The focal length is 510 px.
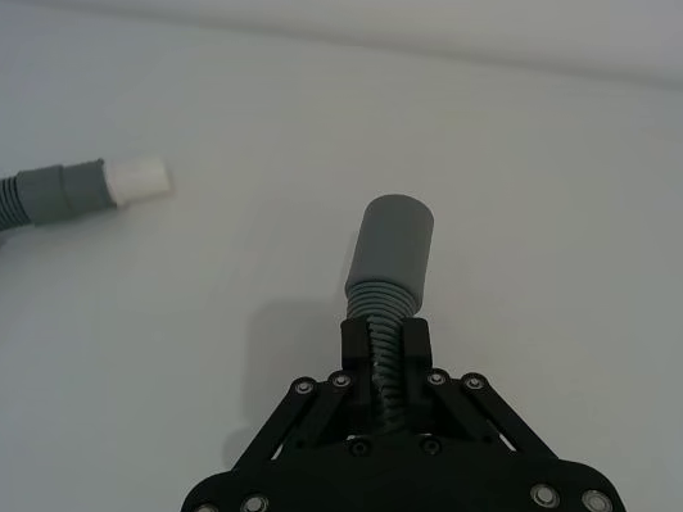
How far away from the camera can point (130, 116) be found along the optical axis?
276mm

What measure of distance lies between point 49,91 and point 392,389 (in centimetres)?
26.6

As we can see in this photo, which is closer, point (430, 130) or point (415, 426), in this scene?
point (415, 426)

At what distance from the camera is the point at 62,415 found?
181 mm

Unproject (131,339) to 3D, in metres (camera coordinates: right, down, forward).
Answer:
(-0.080, 0.032, 0.196)

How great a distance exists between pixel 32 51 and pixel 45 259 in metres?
0.17

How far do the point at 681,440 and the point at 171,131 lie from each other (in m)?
0.26

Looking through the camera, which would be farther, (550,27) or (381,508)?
(550,27)

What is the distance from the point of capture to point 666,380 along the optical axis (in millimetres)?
169

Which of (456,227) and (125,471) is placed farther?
(456,227)

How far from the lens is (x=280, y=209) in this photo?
0.748ft

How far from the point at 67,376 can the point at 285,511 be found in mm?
125

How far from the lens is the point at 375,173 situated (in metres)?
0.24

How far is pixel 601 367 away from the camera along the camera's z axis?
0.17m

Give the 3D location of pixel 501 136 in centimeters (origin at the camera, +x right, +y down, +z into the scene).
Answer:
(7.9, -5.9, 24.6)

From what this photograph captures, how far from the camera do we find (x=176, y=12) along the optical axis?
355 millimetres

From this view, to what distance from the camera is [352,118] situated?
262 millimetres

